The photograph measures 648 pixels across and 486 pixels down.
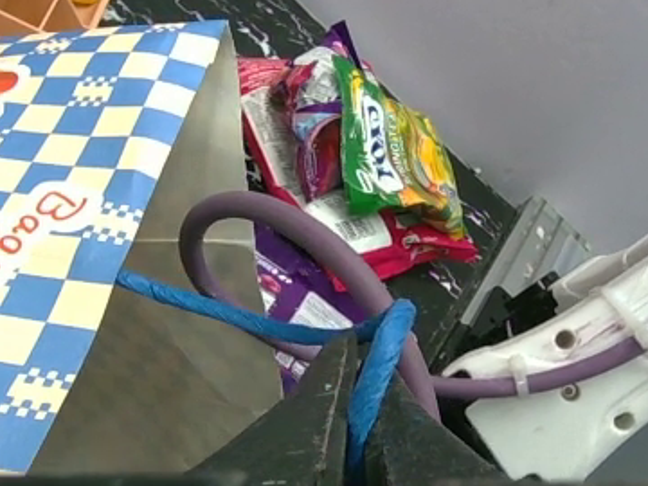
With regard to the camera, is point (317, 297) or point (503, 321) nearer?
point (317, 297)

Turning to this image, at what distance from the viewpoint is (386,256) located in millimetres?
595

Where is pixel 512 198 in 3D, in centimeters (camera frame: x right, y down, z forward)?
(23.1, -5.4, 85.7)

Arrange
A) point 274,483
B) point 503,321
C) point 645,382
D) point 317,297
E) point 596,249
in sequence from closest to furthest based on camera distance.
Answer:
1. point 274,483
2. point 645,382
3. point 317,297
4. point 503,321
5. point 596,249

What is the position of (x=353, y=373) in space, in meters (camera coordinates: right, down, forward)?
(0.005, 0.023, 0.124)

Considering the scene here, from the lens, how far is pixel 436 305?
0.647 metres

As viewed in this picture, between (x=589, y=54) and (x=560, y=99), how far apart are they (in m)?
0.058

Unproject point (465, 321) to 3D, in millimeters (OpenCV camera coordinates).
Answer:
(132, 73, 652)

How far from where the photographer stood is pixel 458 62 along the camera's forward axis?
0.799m

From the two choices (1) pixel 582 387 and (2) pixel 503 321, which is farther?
(2) pixel 503 321

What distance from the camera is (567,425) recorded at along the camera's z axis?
246mm

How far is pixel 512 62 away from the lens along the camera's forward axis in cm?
76.8

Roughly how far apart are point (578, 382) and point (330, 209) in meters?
0.355

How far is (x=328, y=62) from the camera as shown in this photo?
0.583m

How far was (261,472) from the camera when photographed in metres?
0.080

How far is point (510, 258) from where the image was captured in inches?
29.44

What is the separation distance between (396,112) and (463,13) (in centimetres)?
20.6

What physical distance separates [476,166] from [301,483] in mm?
813

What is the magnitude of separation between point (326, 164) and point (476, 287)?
0.219 metres

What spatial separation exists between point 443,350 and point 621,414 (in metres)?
0.371

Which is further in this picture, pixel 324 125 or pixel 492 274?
pixel 492 274

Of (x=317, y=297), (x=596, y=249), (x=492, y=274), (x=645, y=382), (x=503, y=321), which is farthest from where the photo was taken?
(x=596, y=249)

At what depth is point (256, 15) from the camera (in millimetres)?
745
